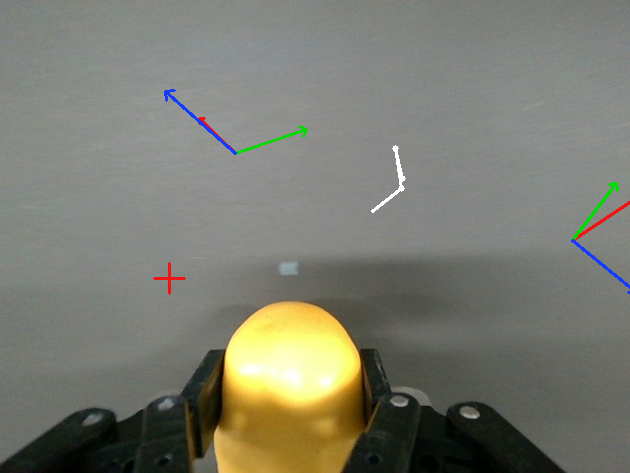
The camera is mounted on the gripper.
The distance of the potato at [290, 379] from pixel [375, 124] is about 11.9 cm.
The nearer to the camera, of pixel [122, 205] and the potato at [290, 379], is the potato at [290, 379].
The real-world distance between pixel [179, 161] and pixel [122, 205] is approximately 3.4 cm.
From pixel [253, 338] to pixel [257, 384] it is 1.6 cm.
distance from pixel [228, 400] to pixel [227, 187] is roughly 9.3 cm
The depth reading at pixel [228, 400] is 13.4 cm.
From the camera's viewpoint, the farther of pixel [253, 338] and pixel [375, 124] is pixel [375, 124].
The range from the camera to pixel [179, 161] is 17.6 cm.
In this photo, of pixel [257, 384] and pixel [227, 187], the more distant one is pixel [227, 187].
